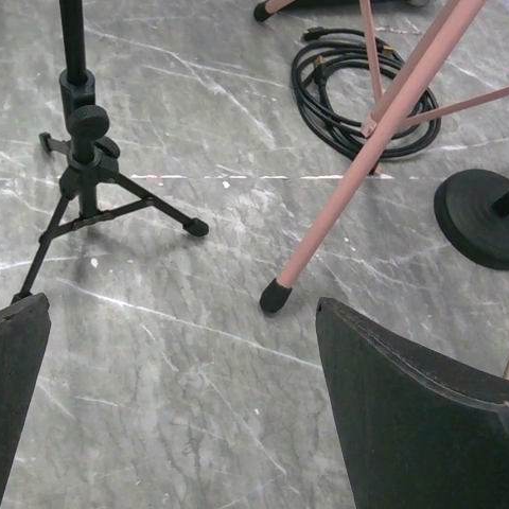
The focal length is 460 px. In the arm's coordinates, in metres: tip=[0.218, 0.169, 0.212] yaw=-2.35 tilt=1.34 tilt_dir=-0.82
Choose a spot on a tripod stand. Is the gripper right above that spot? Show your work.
Tripod stand: at (90, 122)
Going straight down, the gripper lands at: (144, 406)
Offset right in the image ≈ -0.043 m
Offset up in the image ≈ 0.120 m
Image right, in the arm's axes = (cos(yaw), sin(yaw)) = (cos(-2.35), sin(-2.35)) = (-0.703, -0.711)
Image up, in the arm's axes = (-sin(yaw), cos(yaw)) = (0.711, -0.703)
Move = offset right × image right + offset up × image up = -0.043 × (-0.703, -0.711) + 0.120 × (0.711, -0.703) = (0.116, -0.054) m
New position = tip + move = (0.218, 0.169) + (0.116, -0.054) = (0.334, 0.115) m
Distance to move = √(0.116² + (-0.054)²) = 0.128 m
Lined up (within 0.02 m)? 0.128 ≥ 0.02, so no
